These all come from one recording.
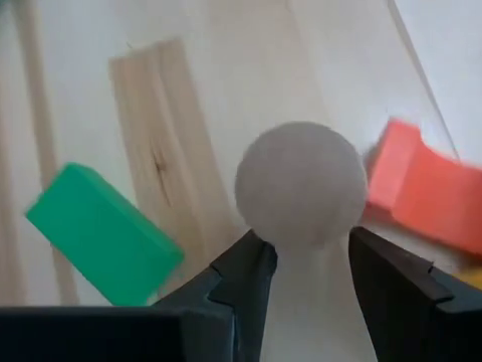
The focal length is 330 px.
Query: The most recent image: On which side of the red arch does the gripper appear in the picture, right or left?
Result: left
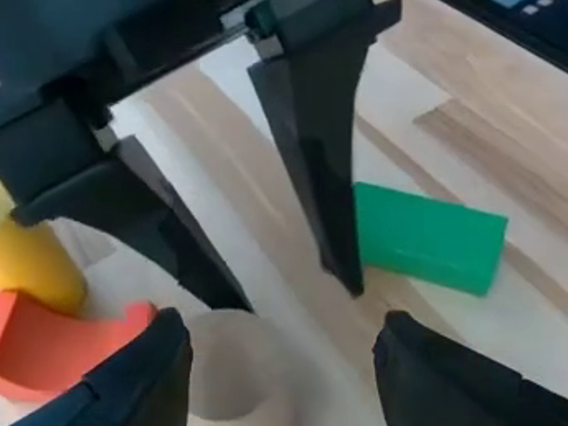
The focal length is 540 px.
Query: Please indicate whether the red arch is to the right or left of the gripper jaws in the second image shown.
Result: left
